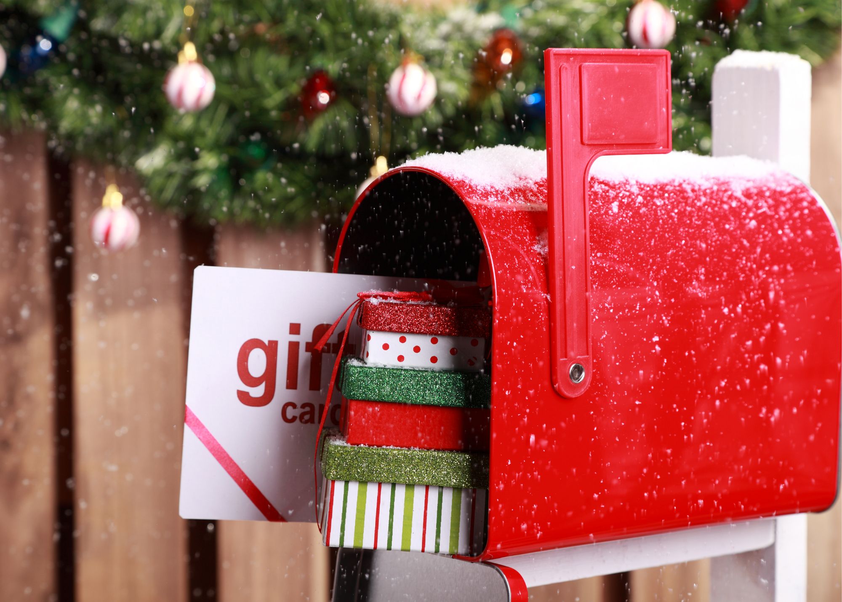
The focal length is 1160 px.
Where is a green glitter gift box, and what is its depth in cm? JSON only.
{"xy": [401, 464], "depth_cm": 56.7}
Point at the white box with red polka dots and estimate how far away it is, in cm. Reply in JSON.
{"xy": [423, 351], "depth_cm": 57.7}
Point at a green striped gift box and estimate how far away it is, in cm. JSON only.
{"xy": [402, 517], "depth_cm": 57.0}
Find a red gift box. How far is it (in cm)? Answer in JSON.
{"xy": [415, 426], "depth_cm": 57.2}
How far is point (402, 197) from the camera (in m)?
0.664
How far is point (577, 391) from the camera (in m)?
0.562
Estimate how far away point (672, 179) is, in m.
0.616
